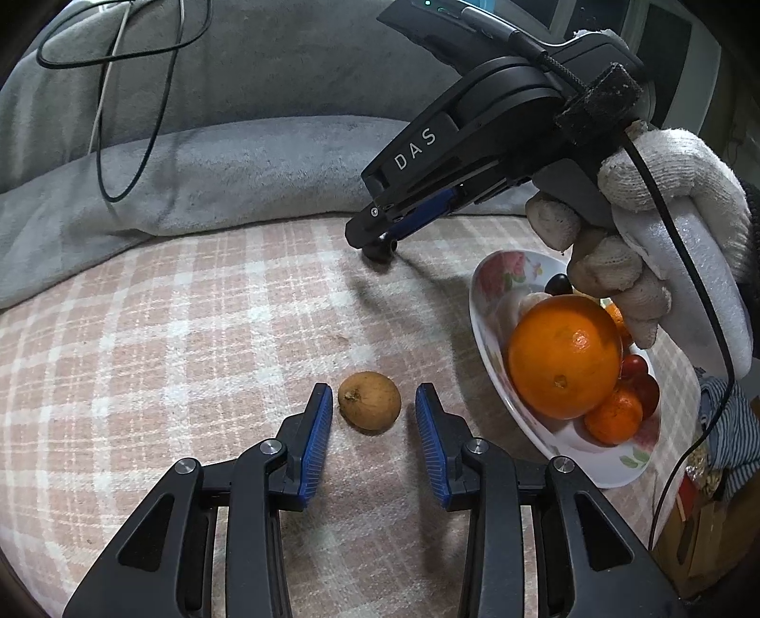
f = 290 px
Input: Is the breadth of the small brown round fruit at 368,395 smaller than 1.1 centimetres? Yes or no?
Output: No
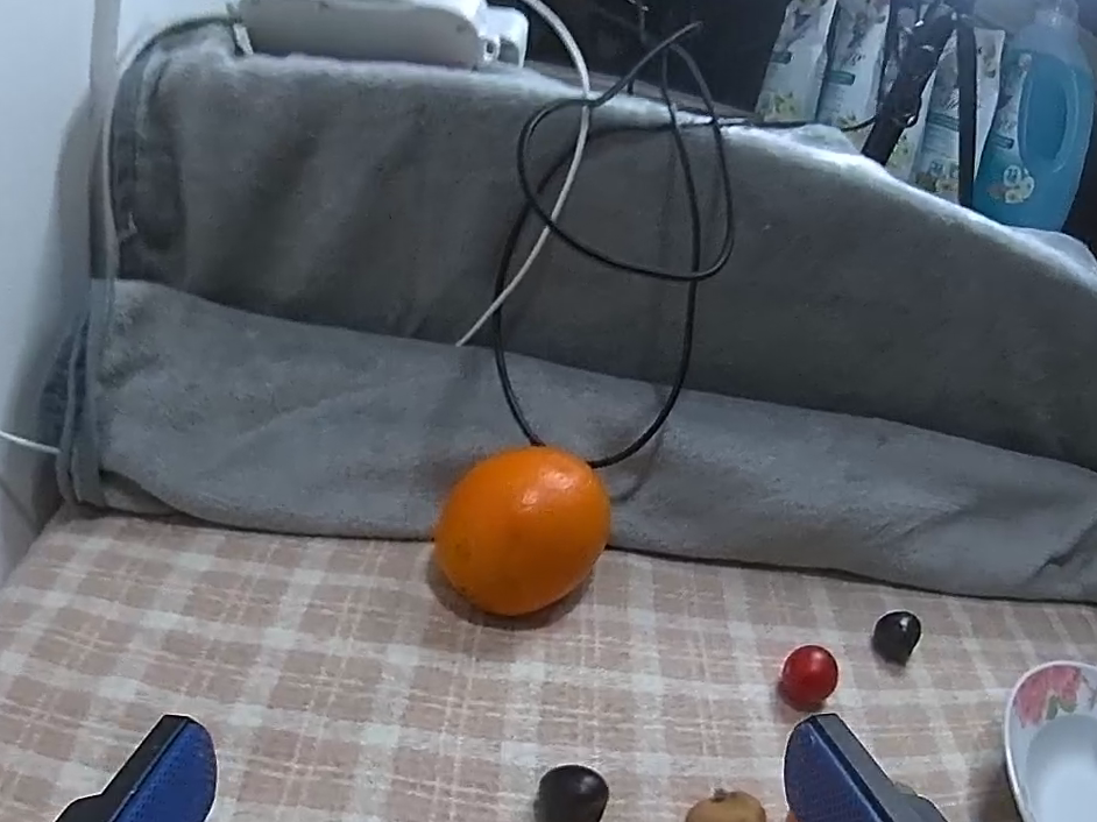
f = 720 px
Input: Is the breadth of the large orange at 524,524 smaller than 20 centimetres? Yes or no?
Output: Yes
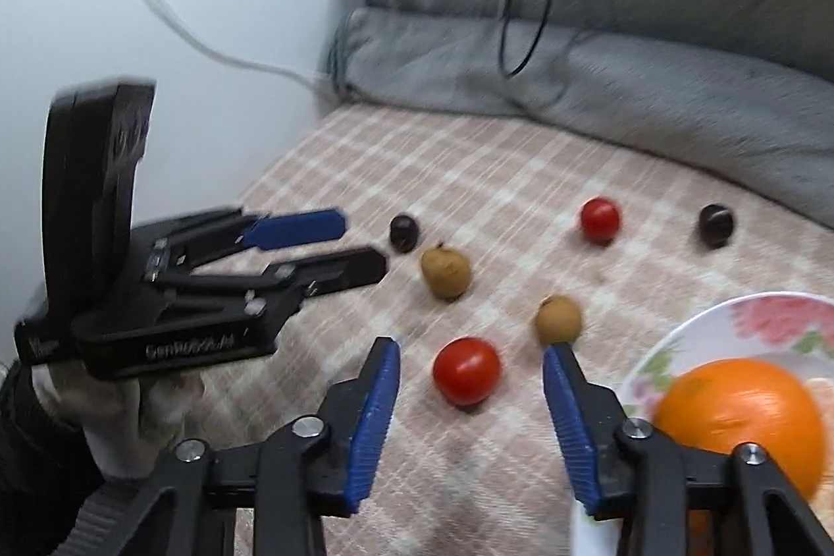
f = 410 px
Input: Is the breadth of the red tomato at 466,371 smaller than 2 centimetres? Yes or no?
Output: No
